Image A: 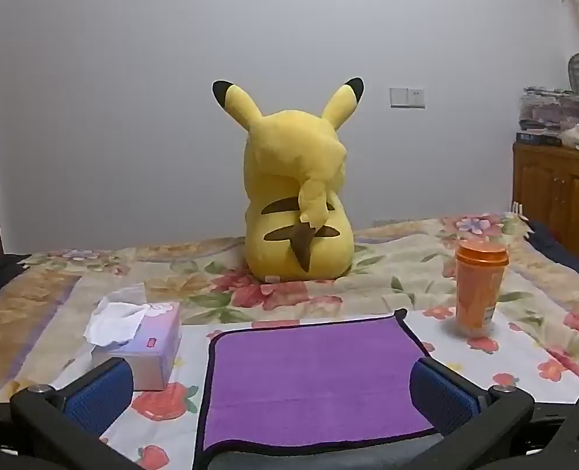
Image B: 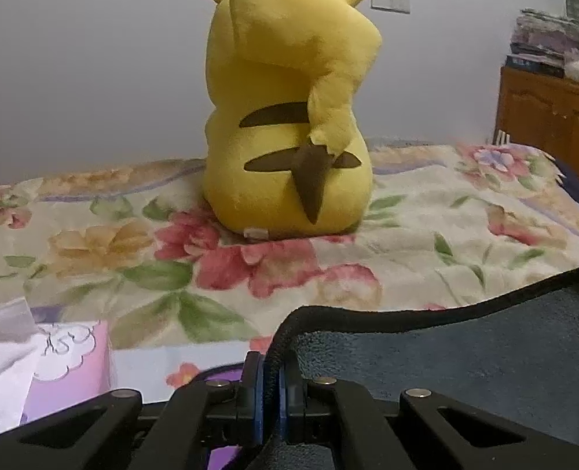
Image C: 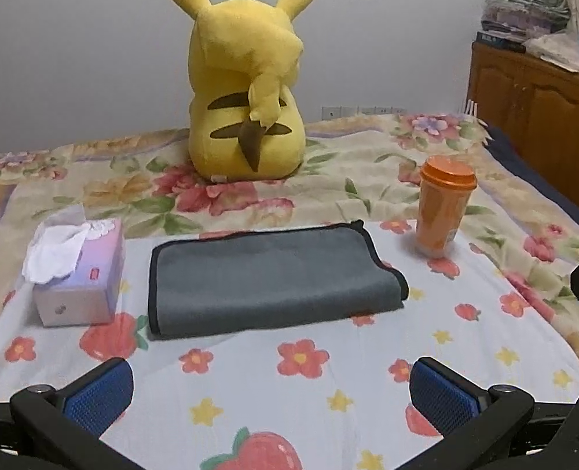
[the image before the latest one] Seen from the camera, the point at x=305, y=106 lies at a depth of 514 mm.
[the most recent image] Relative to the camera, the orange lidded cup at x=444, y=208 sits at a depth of 562 mm.
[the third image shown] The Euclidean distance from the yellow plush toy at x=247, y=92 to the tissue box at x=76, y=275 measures 487 mm.
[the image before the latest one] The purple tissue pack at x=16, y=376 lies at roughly 203 mm from the camera.
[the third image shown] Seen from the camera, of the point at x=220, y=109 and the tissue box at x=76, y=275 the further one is the point at x=220, y=109.
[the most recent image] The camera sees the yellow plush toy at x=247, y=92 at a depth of 774 mm.
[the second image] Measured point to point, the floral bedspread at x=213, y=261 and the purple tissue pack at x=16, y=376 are 307 mm apart.
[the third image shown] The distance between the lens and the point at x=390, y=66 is 1853 mm.
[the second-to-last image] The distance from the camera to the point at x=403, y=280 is 490 mm.
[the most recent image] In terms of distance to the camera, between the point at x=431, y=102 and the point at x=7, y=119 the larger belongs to the point at x=431, y=102.
